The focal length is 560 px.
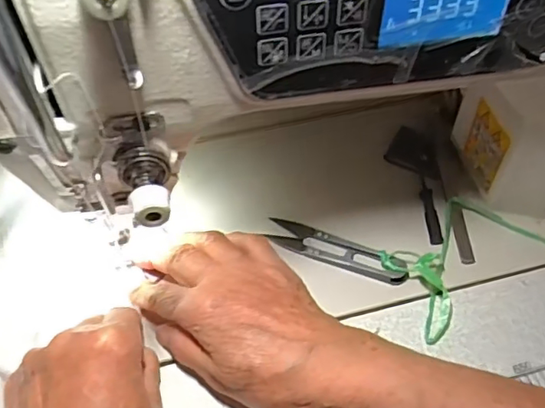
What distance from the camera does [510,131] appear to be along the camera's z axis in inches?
13.72

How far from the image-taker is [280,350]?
280mm

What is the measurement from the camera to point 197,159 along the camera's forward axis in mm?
420

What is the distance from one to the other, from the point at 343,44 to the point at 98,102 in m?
0.103

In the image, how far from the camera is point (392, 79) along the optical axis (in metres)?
0.259

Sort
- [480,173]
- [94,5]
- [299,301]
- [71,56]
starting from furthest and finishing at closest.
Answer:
[480,173] → [299,301] → [71,56] → [94,5]

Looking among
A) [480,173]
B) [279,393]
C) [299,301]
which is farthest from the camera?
[480,173]

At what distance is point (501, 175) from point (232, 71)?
214 millimetres

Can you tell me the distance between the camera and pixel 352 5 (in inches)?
9.00

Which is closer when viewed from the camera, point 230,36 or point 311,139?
point 230,36

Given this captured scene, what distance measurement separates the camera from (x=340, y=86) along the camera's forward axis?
0.840ft

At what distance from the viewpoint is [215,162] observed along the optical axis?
42.1cm

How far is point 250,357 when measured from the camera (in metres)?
0.279

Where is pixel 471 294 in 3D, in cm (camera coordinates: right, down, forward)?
(13.0, 5.9, 35.2)

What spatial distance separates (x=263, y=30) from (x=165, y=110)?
5.7 centimetres

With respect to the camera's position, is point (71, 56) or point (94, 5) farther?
point (71, 56)

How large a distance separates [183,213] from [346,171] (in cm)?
12.2

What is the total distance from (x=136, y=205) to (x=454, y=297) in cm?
21.4

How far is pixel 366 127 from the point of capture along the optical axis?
43.8 centimetres

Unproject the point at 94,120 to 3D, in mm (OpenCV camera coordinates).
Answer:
(-74, -33, 249)

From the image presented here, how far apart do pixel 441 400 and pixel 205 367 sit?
126 mm

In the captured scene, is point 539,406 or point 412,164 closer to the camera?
point 539,406

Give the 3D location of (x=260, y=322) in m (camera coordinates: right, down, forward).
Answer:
(-0.006, 0.064, 0.293)
